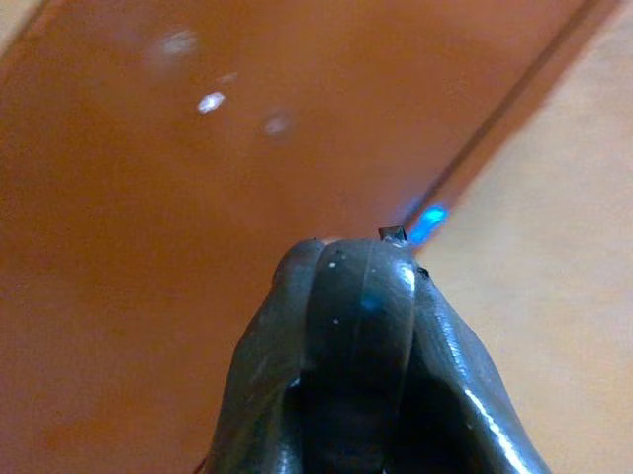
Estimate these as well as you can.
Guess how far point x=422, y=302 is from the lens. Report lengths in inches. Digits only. 2.6
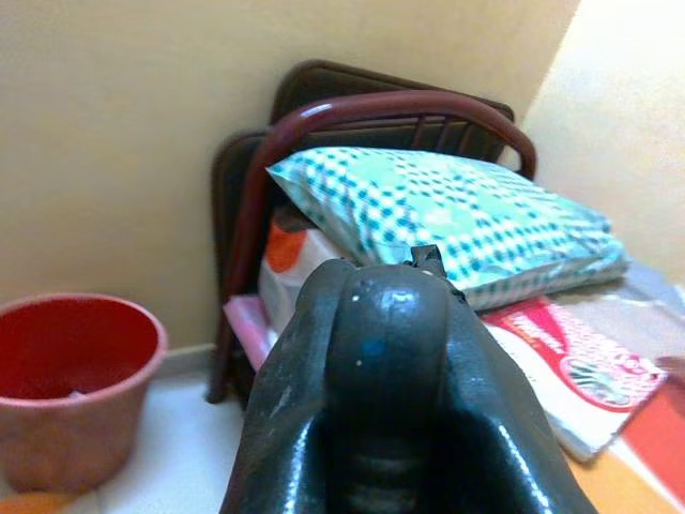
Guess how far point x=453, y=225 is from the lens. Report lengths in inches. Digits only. 22.9
